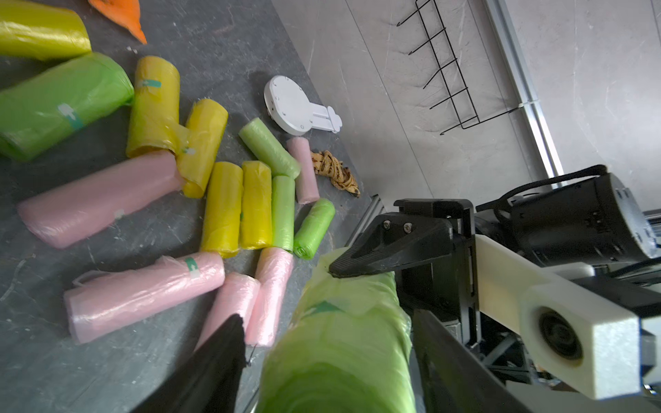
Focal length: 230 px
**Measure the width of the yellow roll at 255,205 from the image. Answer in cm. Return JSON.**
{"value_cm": 4.6}

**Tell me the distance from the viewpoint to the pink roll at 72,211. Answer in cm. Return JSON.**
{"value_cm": 21.9}

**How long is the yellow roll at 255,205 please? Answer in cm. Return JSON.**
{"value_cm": 14.0}

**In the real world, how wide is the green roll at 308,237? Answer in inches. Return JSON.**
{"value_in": 2.1}

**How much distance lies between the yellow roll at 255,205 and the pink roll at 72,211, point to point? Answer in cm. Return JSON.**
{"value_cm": 19.6}

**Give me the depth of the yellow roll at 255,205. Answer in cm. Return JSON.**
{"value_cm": 36.9}

